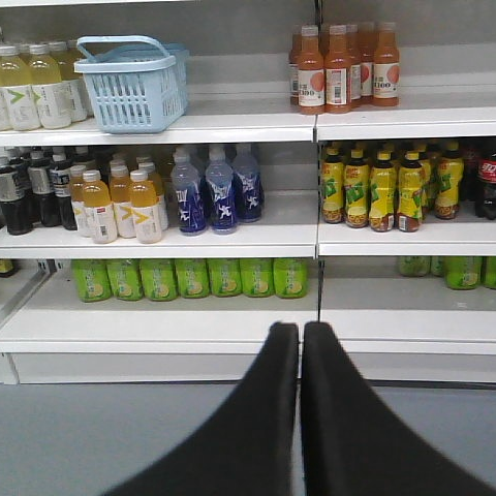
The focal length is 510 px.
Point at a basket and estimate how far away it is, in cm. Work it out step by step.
Pixel: (132, 84)
Opposite edges: (85, 85), (179, 83)
Apparent size = √((179 − 85)² + (85 − 83)²) = 94 px
Actual size ≈ 20.9 cm
Depth = focal length × actual size / apparent size = 510 × 20.9 / 94 = 113.4 cm
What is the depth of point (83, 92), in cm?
127.1
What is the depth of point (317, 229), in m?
1.349
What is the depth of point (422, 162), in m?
1.261
